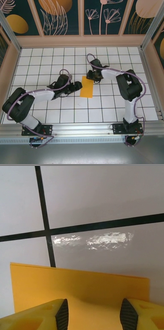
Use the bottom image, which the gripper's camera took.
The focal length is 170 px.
distance left right from fingers to the paper located at (80, 283) (centimeters)? Round it.
=> 1 to the left
Is the paper located at (80, 283) beyond where the jaws end up after a 3 cm advance along their pointing direction? Return a boolean.
=> False
